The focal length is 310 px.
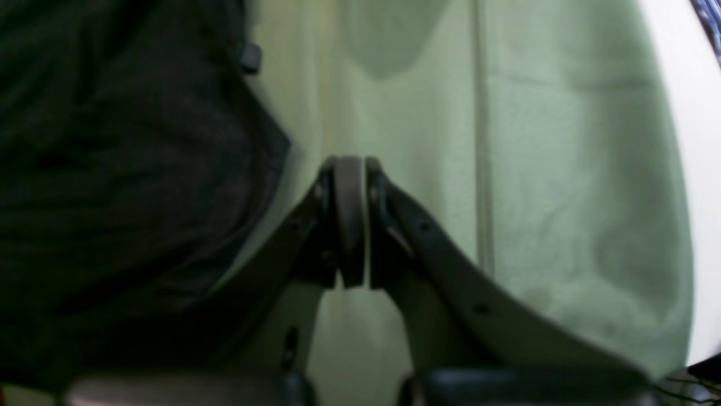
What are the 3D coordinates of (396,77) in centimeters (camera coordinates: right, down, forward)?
(2.8, -10.2, 25.1)

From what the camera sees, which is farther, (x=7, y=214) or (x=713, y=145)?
(x=713, y=145)

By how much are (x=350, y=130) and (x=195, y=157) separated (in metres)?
0.116

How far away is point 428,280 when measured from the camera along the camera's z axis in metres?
0.068

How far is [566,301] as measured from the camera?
237 mm

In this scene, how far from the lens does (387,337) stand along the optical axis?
0.220 meters

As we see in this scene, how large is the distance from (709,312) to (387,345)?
272 millimetres

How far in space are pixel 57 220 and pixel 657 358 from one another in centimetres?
45.7

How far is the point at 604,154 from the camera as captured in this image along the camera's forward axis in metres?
0.259

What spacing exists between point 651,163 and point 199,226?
14.50 inches

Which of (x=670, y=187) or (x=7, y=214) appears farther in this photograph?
(x=670, y=187)

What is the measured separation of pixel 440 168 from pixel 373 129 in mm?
60

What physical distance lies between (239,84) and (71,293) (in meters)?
0.183

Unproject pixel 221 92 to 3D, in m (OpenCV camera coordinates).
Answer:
(-0.107, -0.084, 0.235)

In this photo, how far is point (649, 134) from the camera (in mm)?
265

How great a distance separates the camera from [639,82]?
272mm

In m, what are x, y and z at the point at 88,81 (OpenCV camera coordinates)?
(-0.202, -0.090, 0.226)

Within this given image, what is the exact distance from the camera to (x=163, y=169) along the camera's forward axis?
221mm

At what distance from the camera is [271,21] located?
248 millimetres

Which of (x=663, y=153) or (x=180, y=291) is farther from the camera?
(x=663, y=153)

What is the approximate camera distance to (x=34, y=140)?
0.217 m
